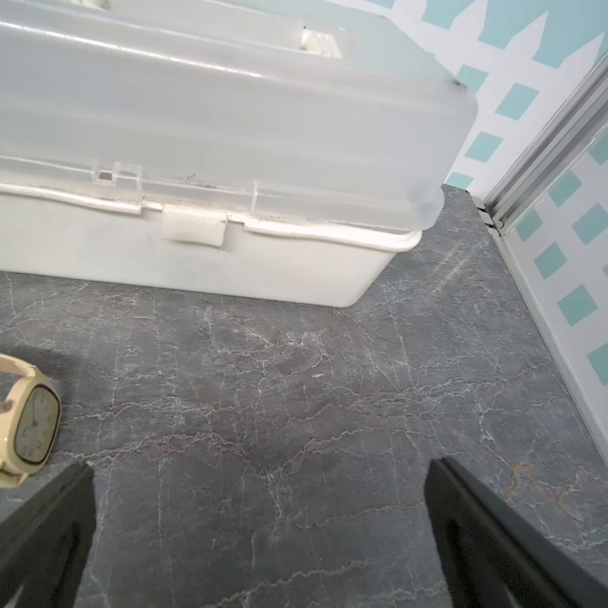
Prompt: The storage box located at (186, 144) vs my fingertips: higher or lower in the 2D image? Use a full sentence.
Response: The storage box located at (186, 144) is higher in the 2D image.

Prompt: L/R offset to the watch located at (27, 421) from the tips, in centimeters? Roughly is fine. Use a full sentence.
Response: The lateral move that lines the hand up with the watch located at (27, 421) is 10 centimeters left.

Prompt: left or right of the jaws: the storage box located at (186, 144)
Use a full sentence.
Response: To line up with the storage box located at (186, 144), the gripper must shift left.

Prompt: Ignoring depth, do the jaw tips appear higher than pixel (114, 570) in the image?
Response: Yes.

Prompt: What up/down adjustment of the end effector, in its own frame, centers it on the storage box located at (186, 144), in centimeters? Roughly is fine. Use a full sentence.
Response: The up/down move of the end effector in its own frame that lines it up with the storage box located at (186, 144) is 8 centimeters up.

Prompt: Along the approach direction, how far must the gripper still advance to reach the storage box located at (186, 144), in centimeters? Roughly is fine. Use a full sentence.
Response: The along-axis distance from the fingertips to the storage box located at (186, 144) works out to 11 centimeters.

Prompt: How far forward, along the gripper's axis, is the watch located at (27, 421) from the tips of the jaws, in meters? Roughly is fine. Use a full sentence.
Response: To be level with the watch located at (27, 421), the gripper must still advance 0.04 meters.

